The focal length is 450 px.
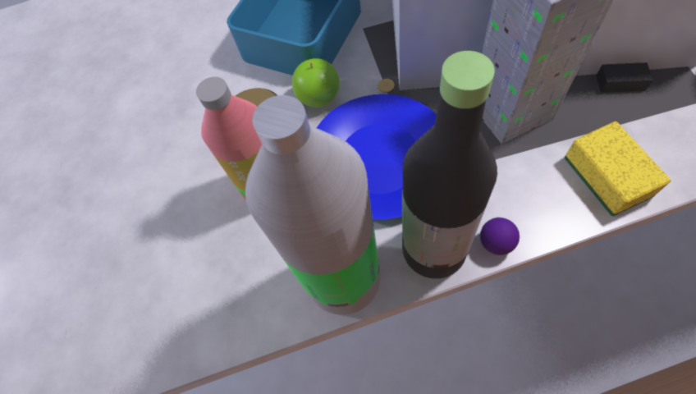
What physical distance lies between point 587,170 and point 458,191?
11.04 inches

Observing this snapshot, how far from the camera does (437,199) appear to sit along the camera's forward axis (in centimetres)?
34.5

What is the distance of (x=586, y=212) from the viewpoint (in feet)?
1.74

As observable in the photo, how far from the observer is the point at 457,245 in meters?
0.42

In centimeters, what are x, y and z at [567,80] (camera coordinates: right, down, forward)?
(25.4, -13.5, 51.9)

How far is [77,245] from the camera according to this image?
1.912 feet

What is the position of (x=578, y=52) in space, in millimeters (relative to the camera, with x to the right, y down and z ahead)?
(244, -154, 475)

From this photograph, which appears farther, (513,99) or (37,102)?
(37,102)

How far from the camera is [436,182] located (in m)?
0.34

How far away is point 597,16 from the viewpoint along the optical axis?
0.44 metres

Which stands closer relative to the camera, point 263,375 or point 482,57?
point 482,57

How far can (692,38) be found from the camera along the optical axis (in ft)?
1.84

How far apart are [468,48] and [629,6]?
0.18 meters

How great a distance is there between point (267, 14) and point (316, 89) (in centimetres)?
22.6

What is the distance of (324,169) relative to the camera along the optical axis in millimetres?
278

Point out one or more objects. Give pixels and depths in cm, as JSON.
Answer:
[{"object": "sponge", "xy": [615, 168], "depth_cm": 50.8}, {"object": "bottle", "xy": [449, 171], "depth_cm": 32.5}, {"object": "coin", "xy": [386, 85], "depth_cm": 64.4}, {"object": "block", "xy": [624, 77], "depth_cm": 58.4}]

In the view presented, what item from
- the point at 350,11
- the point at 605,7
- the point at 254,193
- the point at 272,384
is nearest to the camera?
the point at 254,193

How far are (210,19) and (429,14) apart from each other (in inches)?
16.01
